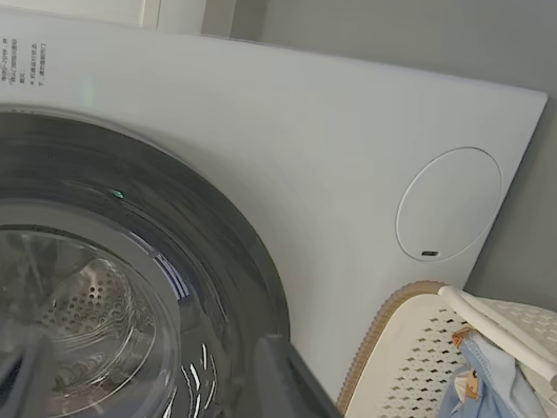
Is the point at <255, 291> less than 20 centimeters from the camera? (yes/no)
No
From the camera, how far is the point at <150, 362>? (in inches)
18.7 inches
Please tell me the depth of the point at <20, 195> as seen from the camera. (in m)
0.320 meters
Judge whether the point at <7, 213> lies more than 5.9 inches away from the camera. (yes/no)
Yes
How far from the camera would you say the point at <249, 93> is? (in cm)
39.2 centimeters
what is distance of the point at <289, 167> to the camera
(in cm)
42.7 centimeters
